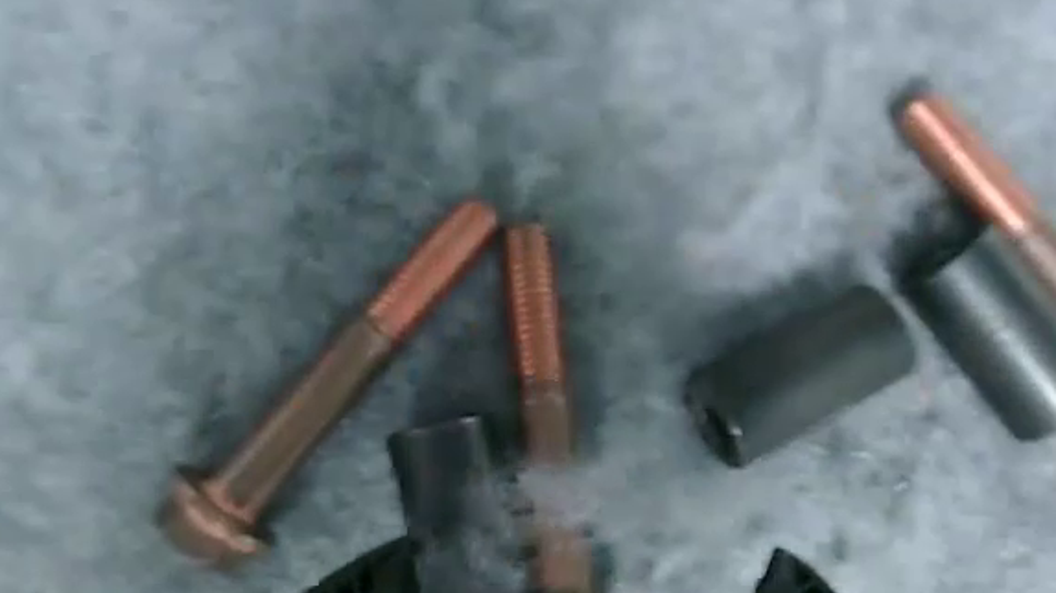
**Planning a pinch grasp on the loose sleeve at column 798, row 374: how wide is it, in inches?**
0.7 inches

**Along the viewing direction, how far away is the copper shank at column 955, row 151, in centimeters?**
14.5 centimeters

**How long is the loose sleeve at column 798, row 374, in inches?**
1.5 inches

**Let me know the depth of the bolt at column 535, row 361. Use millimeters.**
141 millimeters

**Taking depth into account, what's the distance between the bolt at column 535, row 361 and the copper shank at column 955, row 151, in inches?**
3.2 inches

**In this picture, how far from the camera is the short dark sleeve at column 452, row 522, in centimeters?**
13.5 centimeters

